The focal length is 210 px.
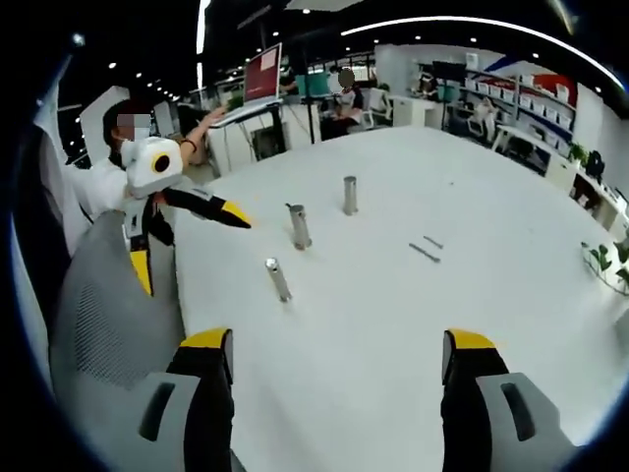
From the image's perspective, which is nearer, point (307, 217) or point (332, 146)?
point (307, 217)

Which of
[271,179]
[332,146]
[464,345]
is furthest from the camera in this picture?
[332,146]

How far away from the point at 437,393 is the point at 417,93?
490.8 centimetres

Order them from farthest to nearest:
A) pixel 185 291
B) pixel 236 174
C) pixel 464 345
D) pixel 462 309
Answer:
pixel 236 174
pixel 185 291
pixel 462 309
pixel 464 345

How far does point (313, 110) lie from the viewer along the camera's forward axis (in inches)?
75.63

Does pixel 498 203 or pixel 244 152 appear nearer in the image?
pixel 498 203

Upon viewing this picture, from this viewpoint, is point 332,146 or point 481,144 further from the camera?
point 481,144

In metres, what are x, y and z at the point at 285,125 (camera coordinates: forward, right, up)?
(1.958, -0.436, 1.235)

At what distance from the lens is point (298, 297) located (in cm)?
24.2

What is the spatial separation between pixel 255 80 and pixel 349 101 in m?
1.78

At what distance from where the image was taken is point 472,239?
0.937 feet

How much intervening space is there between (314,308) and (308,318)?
0.01 m

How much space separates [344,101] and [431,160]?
6.793 ft

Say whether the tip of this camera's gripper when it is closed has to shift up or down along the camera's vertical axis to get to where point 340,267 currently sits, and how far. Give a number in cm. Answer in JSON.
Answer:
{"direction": "up", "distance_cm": 2.7}

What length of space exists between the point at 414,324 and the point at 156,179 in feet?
1.12

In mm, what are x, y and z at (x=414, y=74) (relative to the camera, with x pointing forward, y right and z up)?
(3733, 2258, 4293)

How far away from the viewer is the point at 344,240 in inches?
12.16

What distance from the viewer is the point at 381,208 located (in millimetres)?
362

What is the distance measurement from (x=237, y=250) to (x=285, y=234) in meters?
0.08

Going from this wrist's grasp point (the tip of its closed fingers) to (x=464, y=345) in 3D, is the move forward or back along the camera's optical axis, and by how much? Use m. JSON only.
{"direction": "back", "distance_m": 0.045}

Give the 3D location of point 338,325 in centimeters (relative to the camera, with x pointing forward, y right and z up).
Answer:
(21.1, 1.3, -9.1)

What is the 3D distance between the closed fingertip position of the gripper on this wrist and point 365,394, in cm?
9.0

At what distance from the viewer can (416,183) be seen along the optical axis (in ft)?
1.41

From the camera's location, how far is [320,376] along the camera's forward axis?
0.560 feet

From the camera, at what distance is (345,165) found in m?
0.52

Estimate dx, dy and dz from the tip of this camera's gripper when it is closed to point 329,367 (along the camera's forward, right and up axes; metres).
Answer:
(0.052, -0.001, -0.061)

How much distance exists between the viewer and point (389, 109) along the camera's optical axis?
2906 millimetres
